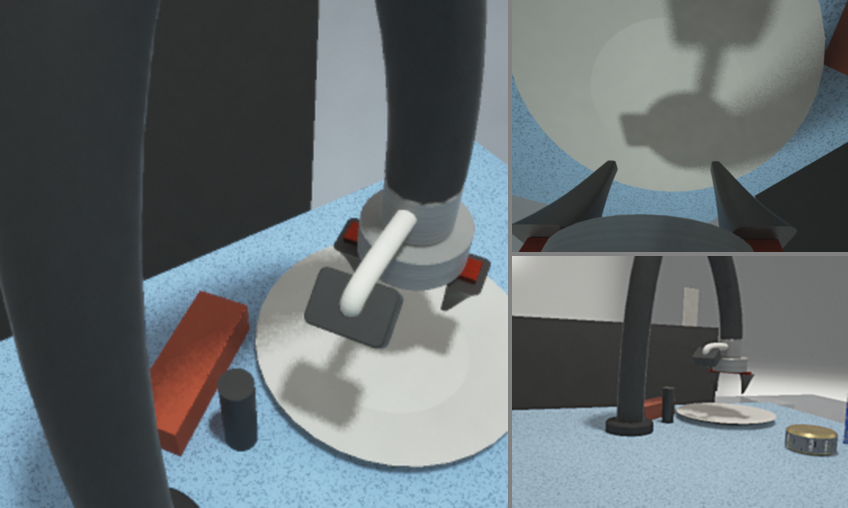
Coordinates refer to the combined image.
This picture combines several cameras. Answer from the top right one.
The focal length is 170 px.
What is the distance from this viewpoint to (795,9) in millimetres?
94

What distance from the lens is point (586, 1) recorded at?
0.315 ft

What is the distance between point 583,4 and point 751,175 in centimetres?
22.2

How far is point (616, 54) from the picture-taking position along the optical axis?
0.120 m

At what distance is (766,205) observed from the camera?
56.3 cm

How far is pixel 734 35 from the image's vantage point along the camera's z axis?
0.359 ft

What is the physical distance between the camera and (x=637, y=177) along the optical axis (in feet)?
0.625

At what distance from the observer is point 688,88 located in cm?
13.5

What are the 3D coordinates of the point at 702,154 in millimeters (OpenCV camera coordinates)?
(24, 31, 178)

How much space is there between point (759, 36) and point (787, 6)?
0.73 inches

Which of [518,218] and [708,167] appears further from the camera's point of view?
[518,218]

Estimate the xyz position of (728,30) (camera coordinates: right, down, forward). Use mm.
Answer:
(31, -61, 108)

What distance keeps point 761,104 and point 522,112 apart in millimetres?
211

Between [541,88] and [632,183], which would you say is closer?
[541,88]

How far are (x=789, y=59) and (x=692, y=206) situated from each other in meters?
0.223

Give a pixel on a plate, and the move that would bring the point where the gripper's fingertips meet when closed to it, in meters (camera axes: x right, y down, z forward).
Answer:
[668,82], offset (0.002, -0.059, 0.023)

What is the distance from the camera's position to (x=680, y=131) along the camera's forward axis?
0.161m

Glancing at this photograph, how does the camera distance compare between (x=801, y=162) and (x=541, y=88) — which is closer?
(x=541, y=88)
